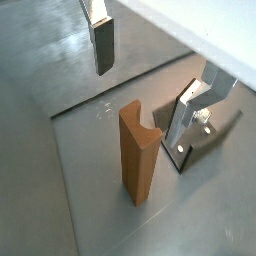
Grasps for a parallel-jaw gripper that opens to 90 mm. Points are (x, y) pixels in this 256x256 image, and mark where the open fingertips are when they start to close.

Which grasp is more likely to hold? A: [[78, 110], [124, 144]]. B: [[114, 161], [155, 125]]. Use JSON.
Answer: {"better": "B", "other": "finger_hits_object"}

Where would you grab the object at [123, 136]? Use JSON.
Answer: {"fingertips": [[109, 126], [167, 165]]}

